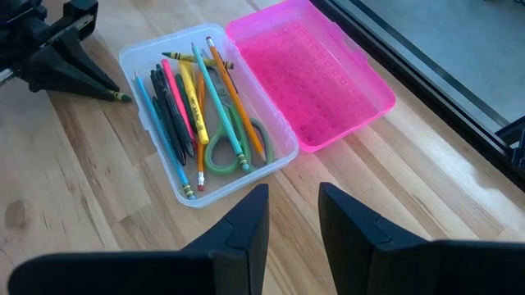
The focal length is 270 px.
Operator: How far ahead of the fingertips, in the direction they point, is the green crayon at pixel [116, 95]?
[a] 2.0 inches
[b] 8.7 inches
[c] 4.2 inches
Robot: b
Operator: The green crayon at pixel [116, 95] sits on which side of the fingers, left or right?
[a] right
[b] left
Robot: b
